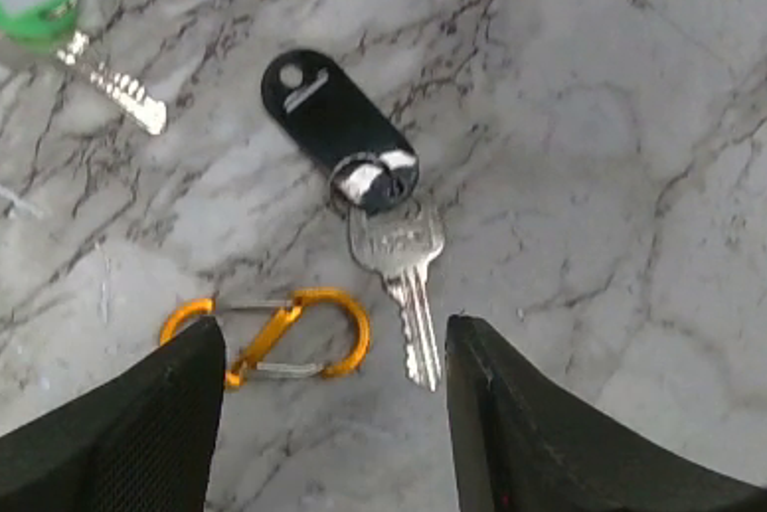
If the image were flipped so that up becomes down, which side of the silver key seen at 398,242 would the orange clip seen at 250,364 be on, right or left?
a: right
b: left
b
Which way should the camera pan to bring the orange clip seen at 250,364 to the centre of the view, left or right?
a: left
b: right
a
